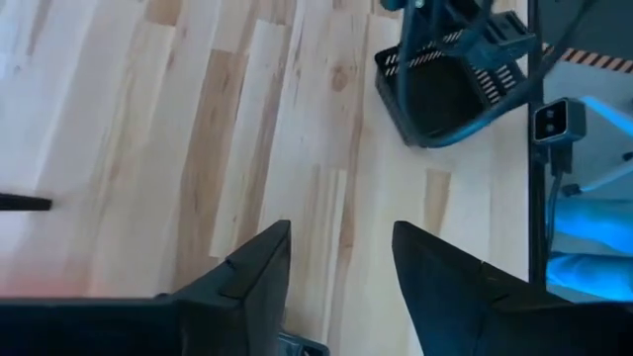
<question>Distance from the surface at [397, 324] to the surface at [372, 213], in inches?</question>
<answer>The distance of the surface at [372, 213] from the surface at [397, 324] is about 4.8 inches.</answer>
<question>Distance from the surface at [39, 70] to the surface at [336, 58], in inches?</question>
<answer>The distance of the surface at [336, 58] from the surface at [39, 70] is about 12.8 inches.</answer>
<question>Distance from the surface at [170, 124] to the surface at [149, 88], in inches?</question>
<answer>The distance of the surface at [149, 88] from the surface at [170, 124] is about 1.9 inches.</answer>
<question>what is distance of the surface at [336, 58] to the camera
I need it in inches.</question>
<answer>The surface at [336, 58] sits 15.3 inches from the camera.</answer>
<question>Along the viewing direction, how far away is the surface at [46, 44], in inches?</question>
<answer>The distance from the camera to the surface at [46, 44] is 13.4 inches.</answer>
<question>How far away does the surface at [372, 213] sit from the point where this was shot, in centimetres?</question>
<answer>The z-distance from the camera to the surface at [372, 213] is 36.1 centimetres.</answer>
